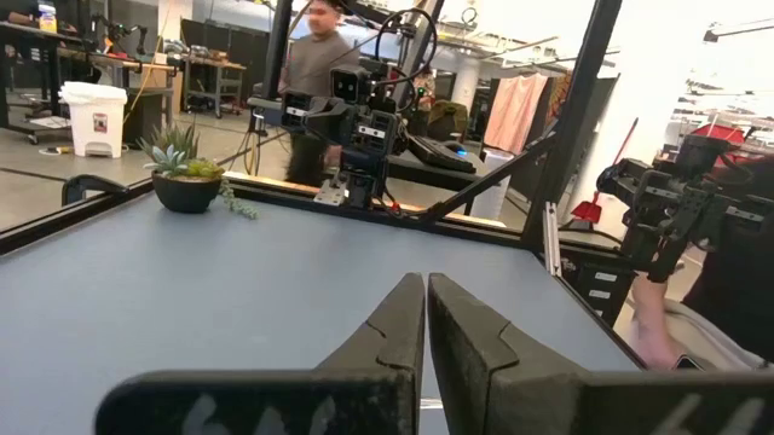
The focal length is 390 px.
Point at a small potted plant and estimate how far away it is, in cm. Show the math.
Pixel: (189, 181)
Endpoints: (163, 204), (216, 164)
Span in pixels = √((216 - 163)² + (204 - 164)²) = 66 px
Real span ≈ 9.9 cm
Depth = focal length · real span / span in pixels = 390 · 9.9 / 66 = 58.5 cm
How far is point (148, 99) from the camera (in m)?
4.047
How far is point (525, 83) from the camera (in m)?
4.939
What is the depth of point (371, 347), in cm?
6.5
